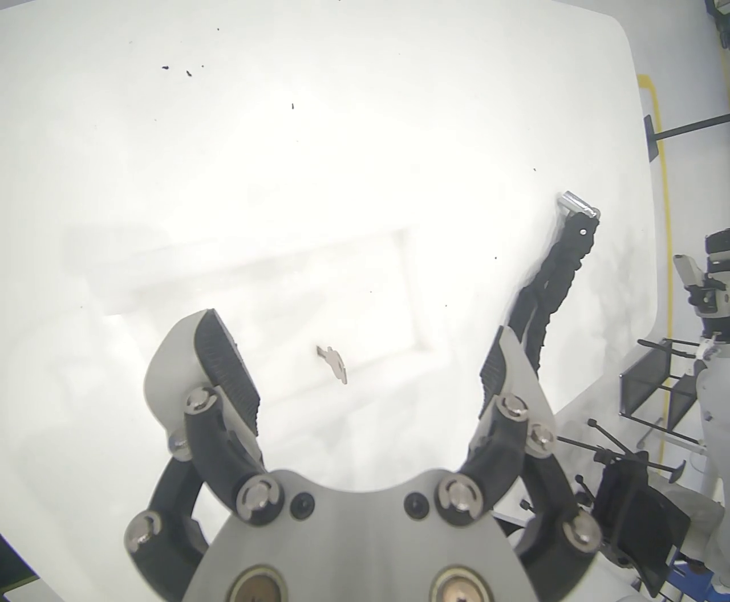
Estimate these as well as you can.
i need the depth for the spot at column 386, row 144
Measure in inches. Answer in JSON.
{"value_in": 10.4}
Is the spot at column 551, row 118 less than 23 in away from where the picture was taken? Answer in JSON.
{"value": true}
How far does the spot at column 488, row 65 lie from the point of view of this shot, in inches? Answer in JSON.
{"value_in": 11.7}
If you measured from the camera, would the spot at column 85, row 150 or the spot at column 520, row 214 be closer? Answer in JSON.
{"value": "spot at column 85, row 150"}
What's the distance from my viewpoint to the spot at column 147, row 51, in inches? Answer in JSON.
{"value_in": 7.2}
